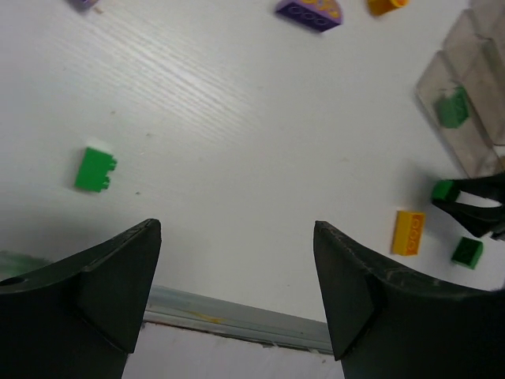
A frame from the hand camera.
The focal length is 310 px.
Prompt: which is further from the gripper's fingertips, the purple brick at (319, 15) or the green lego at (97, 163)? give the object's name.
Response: purple brick

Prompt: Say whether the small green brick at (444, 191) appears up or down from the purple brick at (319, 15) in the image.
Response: down

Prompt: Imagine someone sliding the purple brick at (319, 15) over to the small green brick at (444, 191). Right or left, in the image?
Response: right

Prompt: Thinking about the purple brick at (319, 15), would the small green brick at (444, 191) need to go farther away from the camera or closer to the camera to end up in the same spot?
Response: closer

